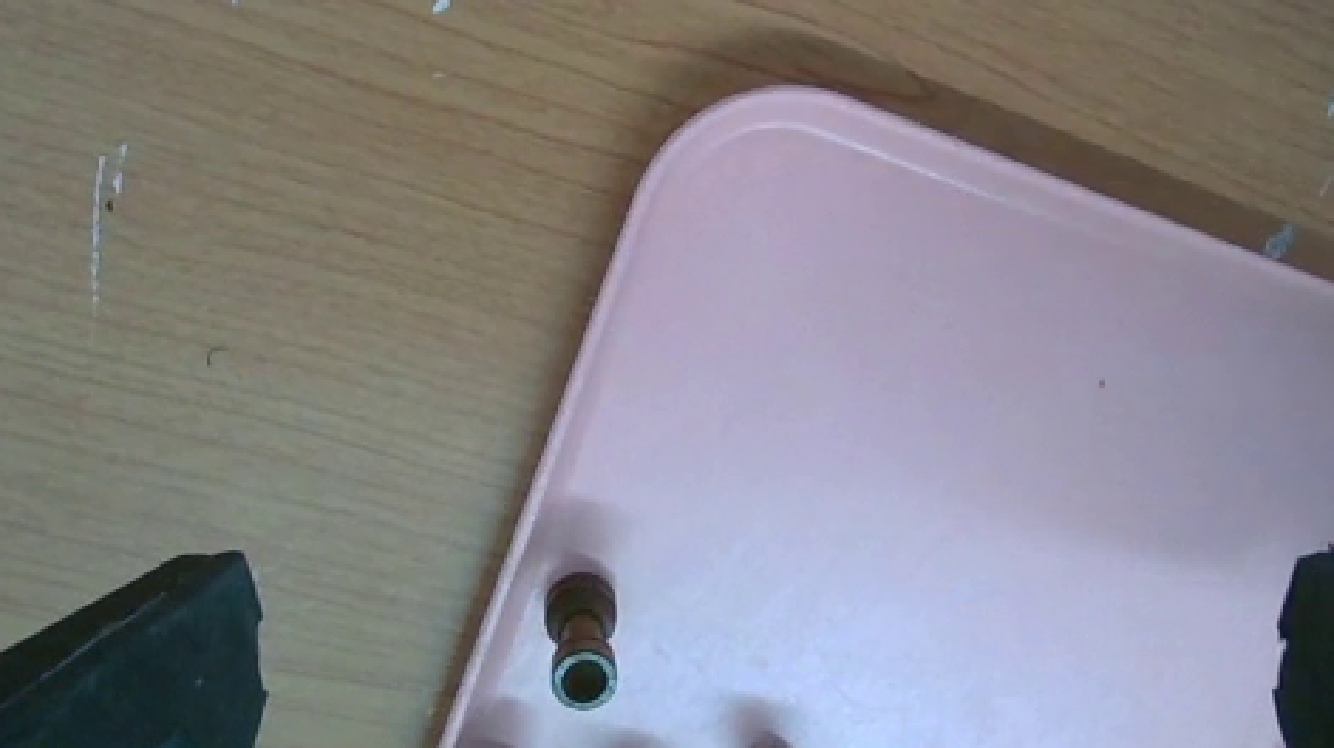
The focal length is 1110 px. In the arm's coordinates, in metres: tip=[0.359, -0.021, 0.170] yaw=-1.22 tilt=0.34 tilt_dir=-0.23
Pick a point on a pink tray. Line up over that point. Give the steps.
Pink tray: at (947, 457)
Going straight down, the gripper lands at: (637, 276)
Gap right in the picture ≈ 0.073 m
Gap up in the picture ≈ -0.048 m
Picture right, in the arm's axes = (cos(yaw), sin(yaw)) = (cos(-1.22), sin(-1.22)) = (0.344, -0.939)
Picture up, in the arm's axes = (-sin(yaw), cos(yaw)) = (0.939, 0.344)
Move = gap right · picture right + gap up · picture up = 0.073 · (0.344, -0.939) + (-0.048) · (0.939, 0.344) = (-0.020, -0.085) m
Target = tip + move = (0.359, -0.021) + (-0.020, -0.085) = (0.339, -0.106) m
Length of the move = √((-0.020)² + (-0.085)²) = 0.087 m
Lined up before moving (within 0.02 m)? 0.087 ≥ 0.02, so no
